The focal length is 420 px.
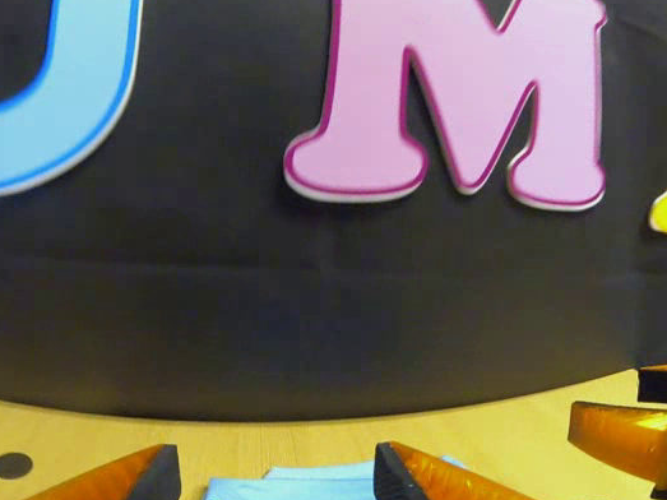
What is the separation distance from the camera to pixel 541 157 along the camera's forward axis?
13.03 inches

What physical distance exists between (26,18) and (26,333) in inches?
13.27

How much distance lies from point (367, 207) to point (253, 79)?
0.141 meters

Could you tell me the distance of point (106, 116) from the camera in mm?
248

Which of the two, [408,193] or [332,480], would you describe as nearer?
[408,193]

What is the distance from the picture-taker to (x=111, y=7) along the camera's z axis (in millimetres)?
217

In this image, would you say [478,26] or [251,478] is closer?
[478,26]

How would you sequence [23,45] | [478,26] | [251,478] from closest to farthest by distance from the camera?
1. [23,45]
2. [478,26]
3. [251,478]

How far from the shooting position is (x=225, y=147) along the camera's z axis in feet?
0.924

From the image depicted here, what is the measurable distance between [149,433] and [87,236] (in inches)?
11.59

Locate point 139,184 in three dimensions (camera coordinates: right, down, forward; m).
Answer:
(-0.144, -0.058, 0.278)

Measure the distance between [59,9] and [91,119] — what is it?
113 millimetres

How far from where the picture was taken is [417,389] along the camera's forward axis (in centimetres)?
43.2

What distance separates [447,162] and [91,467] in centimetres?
49.3

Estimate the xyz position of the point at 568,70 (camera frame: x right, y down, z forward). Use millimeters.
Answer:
(230, -193, 308)

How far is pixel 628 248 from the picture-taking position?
1.334 feet

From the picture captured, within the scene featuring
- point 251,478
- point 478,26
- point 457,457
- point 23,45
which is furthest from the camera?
point 457,457

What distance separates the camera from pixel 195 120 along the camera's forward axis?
10.59 inches

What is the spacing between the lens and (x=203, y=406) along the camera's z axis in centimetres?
40.2

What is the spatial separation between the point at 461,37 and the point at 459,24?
1.3cm

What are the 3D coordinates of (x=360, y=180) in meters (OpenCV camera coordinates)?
(0.021, -0.060, 0.307)

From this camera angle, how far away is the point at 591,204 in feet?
1.201

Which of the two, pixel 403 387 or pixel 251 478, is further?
pixel 403 387
